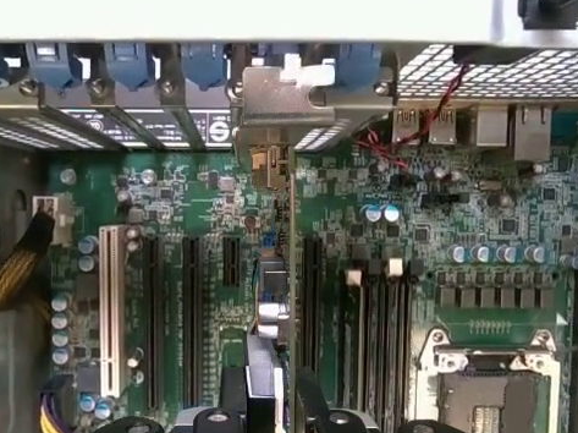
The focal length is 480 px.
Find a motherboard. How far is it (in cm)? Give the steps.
Position in the image: (442, 258)
Edges: (53, 292), (573, 292)
Span in the image = 573 - 53 = 520 px
Actual span ≈ 27.3 cm
Depth = focal length * actual span / span in the image = 480 * 27.3 / 520 = 25.2 cm
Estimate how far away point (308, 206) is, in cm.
24.8
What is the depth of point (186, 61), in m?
0.126
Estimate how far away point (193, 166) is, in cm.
24.8
